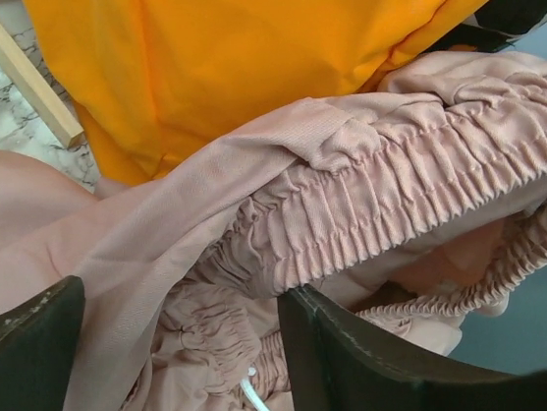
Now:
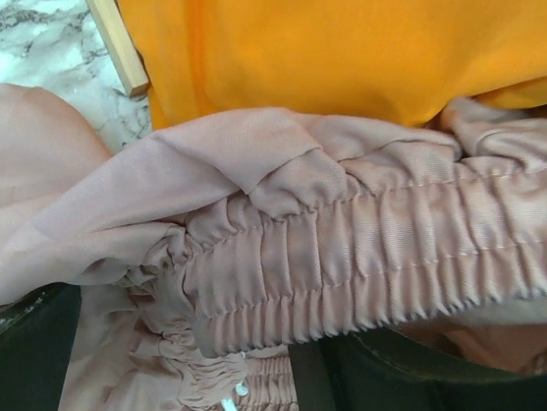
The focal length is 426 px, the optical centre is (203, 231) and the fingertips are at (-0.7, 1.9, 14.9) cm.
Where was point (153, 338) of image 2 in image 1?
[175, 334]
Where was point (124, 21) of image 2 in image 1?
[55, 83]
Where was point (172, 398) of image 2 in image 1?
[201, 386]
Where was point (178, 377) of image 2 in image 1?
[204, 364]
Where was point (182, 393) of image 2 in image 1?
[209, 380]
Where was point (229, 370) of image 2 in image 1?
[246, 349]
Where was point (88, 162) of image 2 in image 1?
[73, 201]
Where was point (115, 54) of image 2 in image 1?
[48, 113]
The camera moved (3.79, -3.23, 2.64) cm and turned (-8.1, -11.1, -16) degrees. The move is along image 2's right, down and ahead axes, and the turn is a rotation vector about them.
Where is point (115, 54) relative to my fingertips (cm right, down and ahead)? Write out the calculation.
Match in image 1: (48, 113)
Lens distortion: small
Without the rotation = (48, 113) rotated by (8.1, 11.1, 16) degrees = (176, 24)
Disparity in x = 176 − 115 = 61 px
Pixels from centre = 176 − 203 = -27 px
Depth = (focal length × move right − pixels from centre × move ahead) ÷ disparity = (426 × 3.79 − (-27) × 2.64) ÷ 61 = (1614.54 − (-71.28)) ÷ 61 = 1685.82 ÷ 61 = 27.6 cm
Right of the camera = (x − centre x) × depth ÷ focal length = (115 − 203) × 27.6 ÷ 426 = -5.7 cm
Down from the camera = (y − centre y) × depth ÷ focal length = (54 − 231) × 27.6 ÷ 426 = -11.5 cm
From the fingertips = (right, down, depth) − fingertips = (-5.7, -11.5, 27.6) − (-0.7, 1.9, 14.9) = (-5.0, -13.4, 12.7) cm
Between the fingers? no
